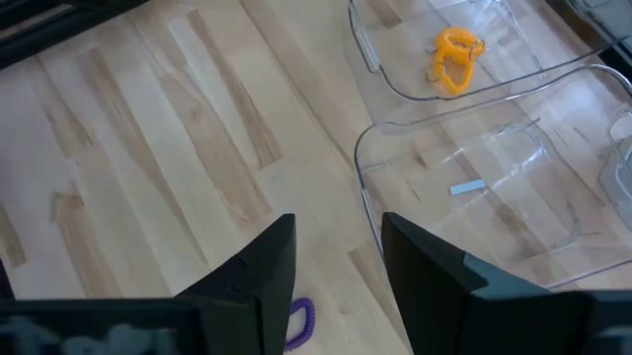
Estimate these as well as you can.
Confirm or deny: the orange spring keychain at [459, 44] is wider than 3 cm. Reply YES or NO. YES
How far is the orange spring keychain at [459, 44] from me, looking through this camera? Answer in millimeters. Approximately 392 mm
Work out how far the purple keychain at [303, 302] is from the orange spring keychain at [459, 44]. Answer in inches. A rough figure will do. Approximately 14 in
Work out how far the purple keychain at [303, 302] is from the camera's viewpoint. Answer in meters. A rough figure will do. Approximately 0.33 m
